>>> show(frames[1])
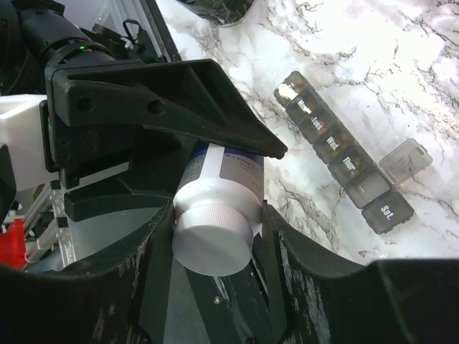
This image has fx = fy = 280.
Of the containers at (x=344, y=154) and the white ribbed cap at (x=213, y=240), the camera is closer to the white ribbed cap.
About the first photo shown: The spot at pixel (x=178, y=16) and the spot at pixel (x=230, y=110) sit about 42 centimeters from each other.
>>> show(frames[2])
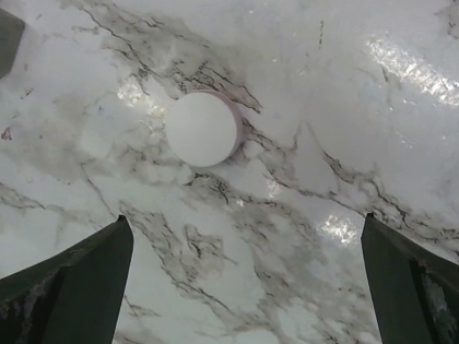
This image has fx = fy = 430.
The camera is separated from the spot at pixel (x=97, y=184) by 26 centimeters.
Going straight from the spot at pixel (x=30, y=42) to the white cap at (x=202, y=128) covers 11 centimeters.
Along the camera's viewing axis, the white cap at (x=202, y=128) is 22 centimeters out.
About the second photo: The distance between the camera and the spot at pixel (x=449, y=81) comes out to 20 centimeters.
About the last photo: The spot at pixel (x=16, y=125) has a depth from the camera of 26 centimeters.
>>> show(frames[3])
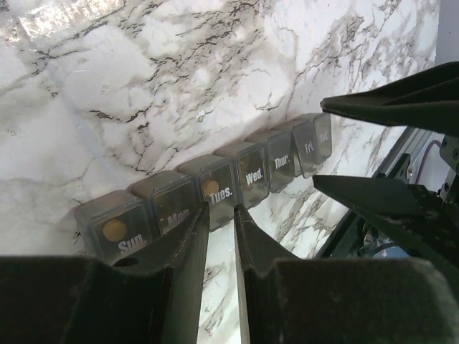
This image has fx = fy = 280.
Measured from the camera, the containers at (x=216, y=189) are 15 centimeters away.
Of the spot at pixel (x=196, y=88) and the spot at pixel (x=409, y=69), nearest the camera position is the spot at pixel (x=196, y=88).
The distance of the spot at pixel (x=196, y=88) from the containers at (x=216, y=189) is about 6 centimeters.
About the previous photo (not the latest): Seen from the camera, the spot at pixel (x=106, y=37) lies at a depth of 24 centimeters.
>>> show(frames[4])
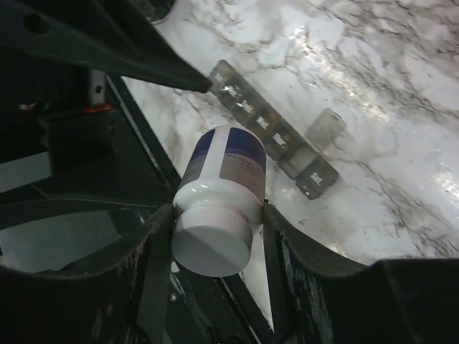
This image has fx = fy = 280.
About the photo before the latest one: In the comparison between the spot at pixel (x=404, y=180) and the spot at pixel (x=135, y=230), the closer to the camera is the spot at pixel (x=135, y=230).
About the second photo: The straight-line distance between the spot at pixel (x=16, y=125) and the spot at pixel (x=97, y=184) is 6 centimeters.
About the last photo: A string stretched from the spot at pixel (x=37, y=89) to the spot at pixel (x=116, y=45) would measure 6 centimeters.
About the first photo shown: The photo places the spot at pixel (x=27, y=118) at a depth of 14 centimeters.
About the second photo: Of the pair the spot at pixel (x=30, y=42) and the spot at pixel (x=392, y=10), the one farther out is the spot at pixel (x=30, y=42).
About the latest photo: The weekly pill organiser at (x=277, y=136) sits 31 centimeters from the camera.
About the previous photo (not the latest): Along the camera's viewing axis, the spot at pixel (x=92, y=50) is 12 centimeters out.
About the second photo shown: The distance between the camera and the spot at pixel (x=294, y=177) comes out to 23 centimeters.
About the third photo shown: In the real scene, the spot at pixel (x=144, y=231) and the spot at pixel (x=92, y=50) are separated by 8 centimeters, point to point.
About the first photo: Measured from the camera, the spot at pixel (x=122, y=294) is 7 centimeters away.
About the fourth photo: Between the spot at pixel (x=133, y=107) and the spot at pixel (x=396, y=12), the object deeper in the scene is the spot at pixel (x=133, y=107).
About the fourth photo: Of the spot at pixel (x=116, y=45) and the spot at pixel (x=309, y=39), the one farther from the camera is the spot at pixel (x=309, y=39).
